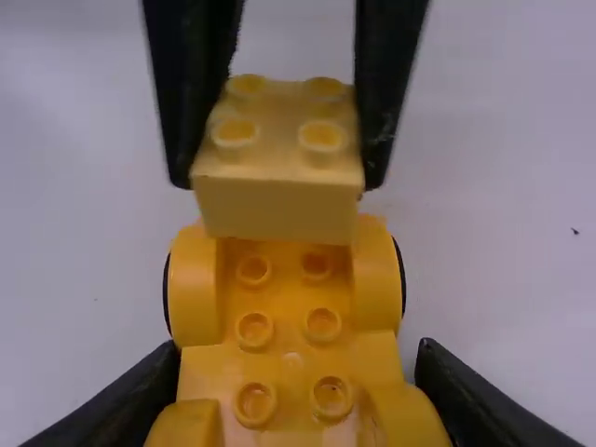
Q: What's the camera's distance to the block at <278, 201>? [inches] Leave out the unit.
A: 2.8
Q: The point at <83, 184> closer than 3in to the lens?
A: No
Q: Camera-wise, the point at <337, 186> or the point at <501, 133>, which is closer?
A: point at <337, 186>
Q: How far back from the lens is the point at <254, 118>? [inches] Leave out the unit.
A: 3.0
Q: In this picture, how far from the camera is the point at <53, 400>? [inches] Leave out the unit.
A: 3.9
